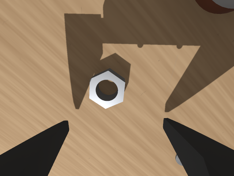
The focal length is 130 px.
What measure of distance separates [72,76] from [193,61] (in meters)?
0.12

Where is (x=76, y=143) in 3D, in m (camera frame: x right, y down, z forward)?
(-0.050, 0.067, 0.154)

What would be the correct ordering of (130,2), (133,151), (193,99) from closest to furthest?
(130,2), (193,99), (133,151)

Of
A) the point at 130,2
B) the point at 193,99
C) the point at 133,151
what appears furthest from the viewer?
the point at 133,151

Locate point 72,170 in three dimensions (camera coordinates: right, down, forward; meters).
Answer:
(-0.060, 0.110, 0.167)

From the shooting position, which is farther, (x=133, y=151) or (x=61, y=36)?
(x=133, y=151)

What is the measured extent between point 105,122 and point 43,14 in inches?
4.84

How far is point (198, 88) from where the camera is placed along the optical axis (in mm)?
130

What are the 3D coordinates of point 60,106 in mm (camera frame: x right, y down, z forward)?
(-63, 20, 140)

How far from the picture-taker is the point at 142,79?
0.13 meters

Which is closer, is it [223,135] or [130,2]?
[130,2]

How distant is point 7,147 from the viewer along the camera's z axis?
159 mm

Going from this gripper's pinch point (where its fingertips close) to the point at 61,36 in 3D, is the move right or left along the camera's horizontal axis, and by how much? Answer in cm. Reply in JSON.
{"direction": "left", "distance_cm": 5.2}

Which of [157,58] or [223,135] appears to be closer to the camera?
[157,58]

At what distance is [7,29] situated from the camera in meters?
0.12

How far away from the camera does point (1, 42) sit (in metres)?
0.12

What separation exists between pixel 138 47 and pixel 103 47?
0.03 metres

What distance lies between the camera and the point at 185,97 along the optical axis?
13.3cm

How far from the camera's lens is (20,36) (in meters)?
0.12

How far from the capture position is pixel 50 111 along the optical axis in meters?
0.14

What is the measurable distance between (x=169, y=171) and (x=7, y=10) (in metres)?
0.25

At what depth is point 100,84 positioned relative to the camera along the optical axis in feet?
0.43

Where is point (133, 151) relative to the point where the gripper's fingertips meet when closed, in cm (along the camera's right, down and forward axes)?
(2.1, 4.2, 2.8)

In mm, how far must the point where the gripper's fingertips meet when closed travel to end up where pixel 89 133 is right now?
42

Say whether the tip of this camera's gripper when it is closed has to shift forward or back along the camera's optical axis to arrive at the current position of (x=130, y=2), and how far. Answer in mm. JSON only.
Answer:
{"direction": "back", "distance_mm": 18}

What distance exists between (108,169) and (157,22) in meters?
0.18

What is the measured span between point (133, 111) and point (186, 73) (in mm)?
66
